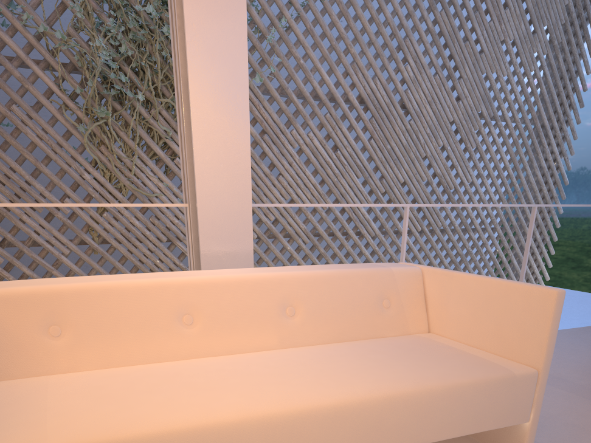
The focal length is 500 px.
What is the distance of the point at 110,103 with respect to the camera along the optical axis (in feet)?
9.11

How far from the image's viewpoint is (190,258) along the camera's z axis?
1.53m

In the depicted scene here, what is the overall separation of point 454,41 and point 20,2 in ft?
8.38

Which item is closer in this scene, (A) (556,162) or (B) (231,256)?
(B) (231,256)

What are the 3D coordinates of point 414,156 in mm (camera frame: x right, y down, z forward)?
(803, -400, 3806)

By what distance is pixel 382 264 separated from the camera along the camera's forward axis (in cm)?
128

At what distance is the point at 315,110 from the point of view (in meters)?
3.41

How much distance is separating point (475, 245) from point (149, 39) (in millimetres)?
2671

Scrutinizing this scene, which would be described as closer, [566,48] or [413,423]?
[413,423]

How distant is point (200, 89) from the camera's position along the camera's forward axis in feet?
4.60

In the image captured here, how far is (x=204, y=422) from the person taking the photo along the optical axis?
2.16 feet

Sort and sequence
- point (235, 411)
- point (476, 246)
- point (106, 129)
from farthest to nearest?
1. point (476, 246)
2. point (106, 129)
3. point (235, 411)

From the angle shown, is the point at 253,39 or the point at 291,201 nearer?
the point at 253,39

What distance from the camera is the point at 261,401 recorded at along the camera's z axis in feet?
2.36

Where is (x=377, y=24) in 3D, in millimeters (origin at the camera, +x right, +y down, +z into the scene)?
(484, -1074, 3605)

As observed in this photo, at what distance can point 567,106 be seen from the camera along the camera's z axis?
4.55m

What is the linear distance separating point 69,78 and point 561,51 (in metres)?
3.64

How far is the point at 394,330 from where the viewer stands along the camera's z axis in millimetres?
1164

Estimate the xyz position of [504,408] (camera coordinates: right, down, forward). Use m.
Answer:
(0.39, 0.33, 0.87)

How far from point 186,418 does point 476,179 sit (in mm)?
3812

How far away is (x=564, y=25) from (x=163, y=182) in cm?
332

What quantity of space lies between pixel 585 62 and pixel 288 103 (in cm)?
264

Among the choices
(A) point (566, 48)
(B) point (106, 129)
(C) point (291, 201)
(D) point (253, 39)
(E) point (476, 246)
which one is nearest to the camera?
(B) point (106, 129)
